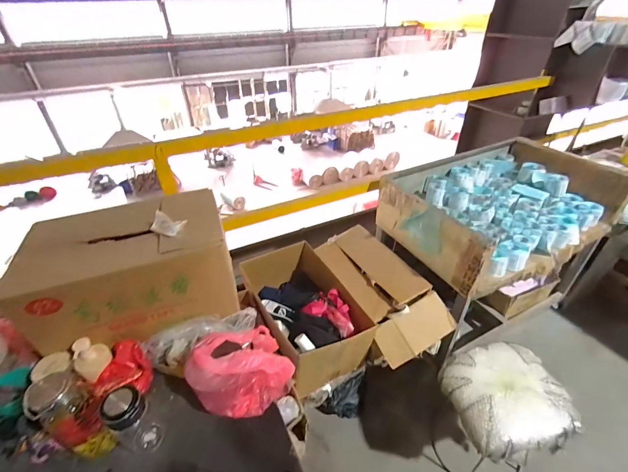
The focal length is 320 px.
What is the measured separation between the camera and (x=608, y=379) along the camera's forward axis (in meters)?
1.612

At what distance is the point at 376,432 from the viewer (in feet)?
5.510

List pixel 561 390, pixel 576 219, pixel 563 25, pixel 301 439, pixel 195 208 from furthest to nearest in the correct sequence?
pixel 563 25 → pixel 576 219 → pixel 301 439 → pixel 561 390 → pixel 195 208

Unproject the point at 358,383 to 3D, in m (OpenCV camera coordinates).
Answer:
(0.212, 0.700, 1.505)

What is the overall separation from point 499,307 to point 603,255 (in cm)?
69.4

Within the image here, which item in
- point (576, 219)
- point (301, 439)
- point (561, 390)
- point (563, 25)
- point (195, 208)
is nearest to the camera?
point (195, 208)

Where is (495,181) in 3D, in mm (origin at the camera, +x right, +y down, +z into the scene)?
(993, -299, 1729)

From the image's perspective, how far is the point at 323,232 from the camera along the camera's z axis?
2.422m

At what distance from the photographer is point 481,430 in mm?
975

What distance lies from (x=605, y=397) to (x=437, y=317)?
1204 mm

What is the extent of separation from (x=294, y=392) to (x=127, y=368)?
0.532 m

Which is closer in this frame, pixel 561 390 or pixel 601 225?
pixel 561 390

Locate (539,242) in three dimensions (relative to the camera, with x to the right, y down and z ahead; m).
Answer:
(0.948, 0.026, 1.332)

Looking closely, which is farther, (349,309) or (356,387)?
(356,387)

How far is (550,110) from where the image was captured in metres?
1.834

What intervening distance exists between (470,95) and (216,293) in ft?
6.420

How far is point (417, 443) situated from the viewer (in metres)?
1.604

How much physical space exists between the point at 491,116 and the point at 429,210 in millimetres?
1316

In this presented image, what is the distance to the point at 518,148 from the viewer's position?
176.4cm

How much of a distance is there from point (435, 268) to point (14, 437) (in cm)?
133.5

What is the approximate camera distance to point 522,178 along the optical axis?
170.0cm

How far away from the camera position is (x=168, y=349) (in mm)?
842
